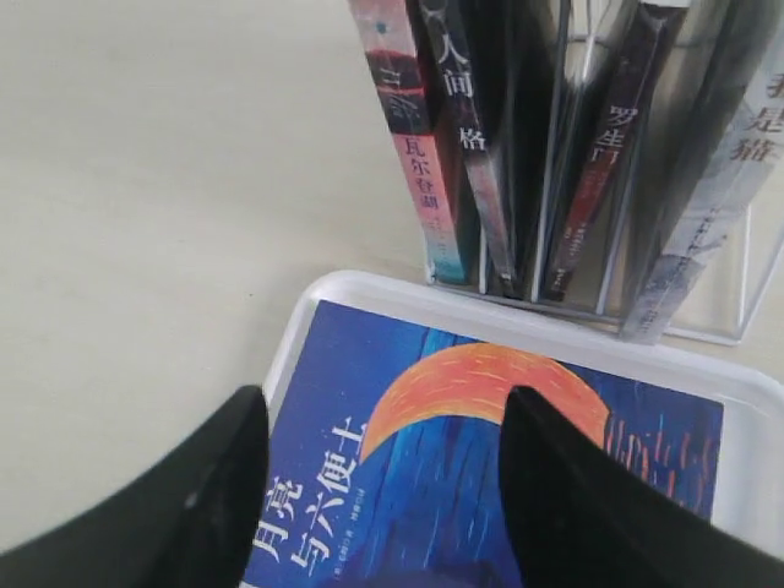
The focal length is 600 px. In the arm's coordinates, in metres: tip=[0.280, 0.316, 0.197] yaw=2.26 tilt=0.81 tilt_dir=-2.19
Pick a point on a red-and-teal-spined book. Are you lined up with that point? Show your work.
Red-and-teal-spined book: at (417, 147)
Where the gripper would land if it went straight down: (483, 492)
Error right in the image ≈ -0.005 m
Error up in the image ≈ 0.115 m
Image right, in the arm's axes = (cos(yaw), sin(yaw)) = (cos(2.26), sin(2.26)) = (-0.636, 0.772)
Image up, in the arm's axes = (-sin(yaw), cos(yaw)) = (-0.772, -0.636)
Move = error right × image right + error up × image up = -0.005 × (-0.636, 0.772) + 0.115 × (-0.772, -0.636) = (-0.086, -0.077) m
New position = tip + move = (0.280, 0.316) + (-0.086, -0.077) = (0.194, 0.239) m
Distance to move = √((-0.086)² + (-0.077)²) = 0.115 m
Lined up (within 0.02 m)? 0.115 ≥ 0.02, so no
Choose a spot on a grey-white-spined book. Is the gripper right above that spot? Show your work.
Grey-white-spined book: at (723, 172)
Where the gripper would land if it went straight down: (483, 492)
Error right in the image ≈ 0.089 m
Error up in the image ≈ 0.081 m
Image right, in the arm's axes = (cos(yaw), sin(yaw)) = (cos(2.26), sin(2.26)) = (-0.636, 0.772)
Image up, in the arm's axes = (-sin(yaw), cos(yaw)) = (-0.772, -0.636)
Move = error right × image right + error up × image up = 0.089 × (-0.636, 0.772) + 0.081 × (-0.772, -0.636) = (-0.119, 0.017) m
New position = tip + move = (0.280, 0.316) + (-0.119, 0.017) = (0.161, 0.333) m
Distance to move = √((-0.119)² + 0.017²) = 0.120 m
Lined up (within 0.02 m)? 0.120 ≥ 0.02, so no
